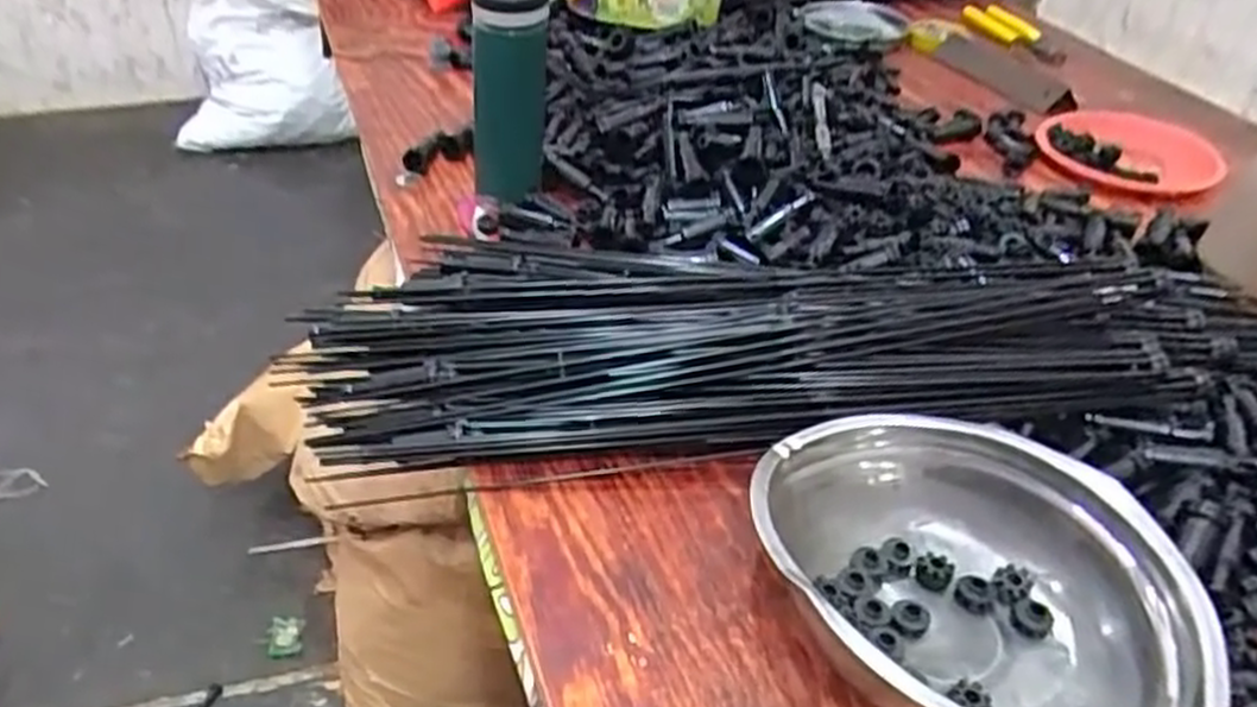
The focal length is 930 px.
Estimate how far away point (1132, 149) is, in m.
0.90
